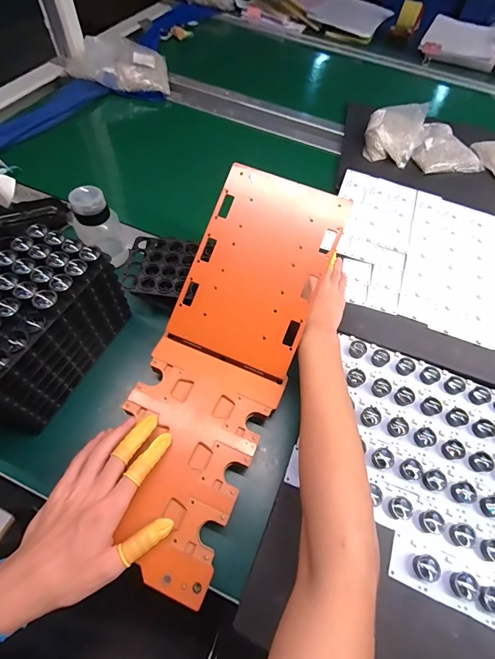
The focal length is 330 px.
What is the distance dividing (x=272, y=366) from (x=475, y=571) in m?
0.299

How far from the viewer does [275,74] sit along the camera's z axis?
3.705 feet

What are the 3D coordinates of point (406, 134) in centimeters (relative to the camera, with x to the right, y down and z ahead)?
(33.6, -41.1, 69.4)

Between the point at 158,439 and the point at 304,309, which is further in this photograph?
the point at 304,309

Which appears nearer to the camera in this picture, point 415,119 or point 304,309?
point 304,309

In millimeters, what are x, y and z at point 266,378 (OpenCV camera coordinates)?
(23, 61, 410)

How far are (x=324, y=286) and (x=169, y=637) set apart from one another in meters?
0.514

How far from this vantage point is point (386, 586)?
33.2 centimetres

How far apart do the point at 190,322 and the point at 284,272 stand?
13.3 centimetres

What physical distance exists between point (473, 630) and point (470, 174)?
0.763m

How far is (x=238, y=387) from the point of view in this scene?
40.5 cm

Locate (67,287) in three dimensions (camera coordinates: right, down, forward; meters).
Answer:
(-0.187, -0.044, 0.341)

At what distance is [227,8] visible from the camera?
3.412 ft

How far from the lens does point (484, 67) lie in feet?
3.159

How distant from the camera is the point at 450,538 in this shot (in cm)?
36.1

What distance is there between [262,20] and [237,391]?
1.220 m

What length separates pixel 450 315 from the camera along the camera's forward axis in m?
0.500

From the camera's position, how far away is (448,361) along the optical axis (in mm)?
460

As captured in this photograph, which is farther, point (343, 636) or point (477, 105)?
point (477, 105)

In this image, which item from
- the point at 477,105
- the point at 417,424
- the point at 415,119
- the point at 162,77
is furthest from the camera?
the point at 477,105

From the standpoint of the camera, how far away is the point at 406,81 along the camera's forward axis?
1.031 m

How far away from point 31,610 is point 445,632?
375 millimetres

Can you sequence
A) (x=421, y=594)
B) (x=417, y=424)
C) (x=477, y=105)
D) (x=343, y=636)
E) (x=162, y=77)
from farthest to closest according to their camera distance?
(x=477, y=105)
(x=162, y=77)
(x=417, y=424)
(x=421, y=594)
(x=343, y=636)
